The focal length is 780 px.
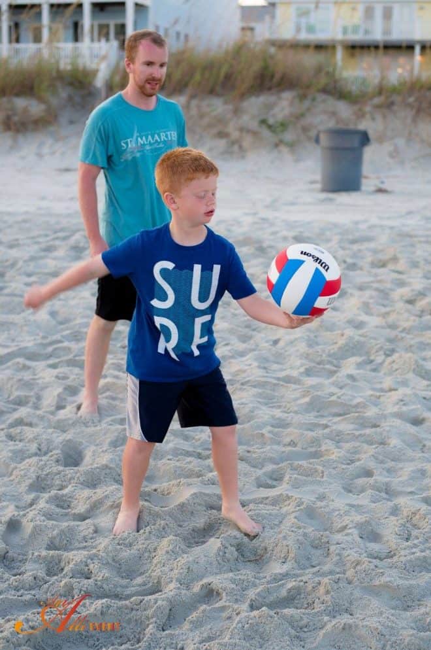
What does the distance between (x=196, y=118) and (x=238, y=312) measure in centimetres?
969

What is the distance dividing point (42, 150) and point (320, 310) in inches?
484

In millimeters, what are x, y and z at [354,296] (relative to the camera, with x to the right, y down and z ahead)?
(1001, -205, 5648)

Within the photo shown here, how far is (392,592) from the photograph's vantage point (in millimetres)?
2482

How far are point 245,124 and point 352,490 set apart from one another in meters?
11.9

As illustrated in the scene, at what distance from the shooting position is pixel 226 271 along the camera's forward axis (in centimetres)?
263

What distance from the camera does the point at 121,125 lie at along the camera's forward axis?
3.42m

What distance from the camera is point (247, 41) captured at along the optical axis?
1472 cm

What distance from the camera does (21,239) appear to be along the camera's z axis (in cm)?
709

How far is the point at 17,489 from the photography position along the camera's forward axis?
314 cm

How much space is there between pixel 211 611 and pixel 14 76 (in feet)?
46.1

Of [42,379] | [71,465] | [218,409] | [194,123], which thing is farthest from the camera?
[194,123]

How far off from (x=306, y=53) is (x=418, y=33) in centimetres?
1796

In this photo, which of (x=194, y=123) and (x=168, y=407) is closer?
(x=168, y=407)

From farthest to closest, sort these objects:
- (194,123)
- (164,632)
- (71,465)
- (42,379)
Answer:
(194,123)
(42,379)
(71,465)
(164,632)

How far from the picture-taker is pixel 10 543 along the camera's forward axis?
2.77 meters

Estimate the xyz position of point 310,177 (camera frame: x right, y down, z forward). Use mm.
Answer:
(1542, -2390, 12711)

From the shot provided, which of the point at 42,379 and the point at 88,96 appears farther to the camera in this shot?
the point at 88,96

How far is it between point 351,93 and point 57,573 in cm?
1344

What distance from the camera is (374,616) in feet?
7.66

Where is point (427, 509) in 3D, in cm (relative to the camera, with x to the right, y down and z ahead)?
(81, 70, 298)

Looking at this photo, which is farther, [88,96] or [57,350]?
[88,96]

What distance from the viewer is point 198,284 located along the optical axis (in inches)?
103
